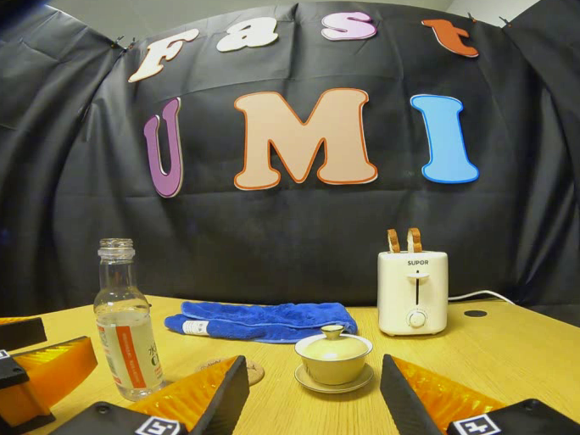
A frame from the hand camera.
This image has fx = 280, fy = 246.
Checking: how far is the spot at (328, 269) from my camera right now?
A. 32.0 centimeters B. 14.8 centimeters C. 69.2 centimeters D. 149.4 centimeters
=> C.
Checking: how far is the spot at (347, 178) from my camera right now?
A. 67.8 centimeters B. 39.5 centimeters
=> A.
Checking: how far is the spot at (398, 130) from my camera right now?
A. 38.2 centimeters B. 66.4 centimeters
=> B.
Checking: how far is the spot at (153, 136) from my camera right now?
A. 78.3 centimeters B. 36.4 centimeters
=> A.
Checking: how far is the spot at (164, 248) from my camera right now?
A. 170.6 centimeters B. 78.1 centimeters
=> B.
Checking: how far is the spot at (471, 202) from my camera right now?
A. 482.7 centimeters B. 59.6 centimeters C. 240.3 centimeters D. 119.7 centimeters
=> B.
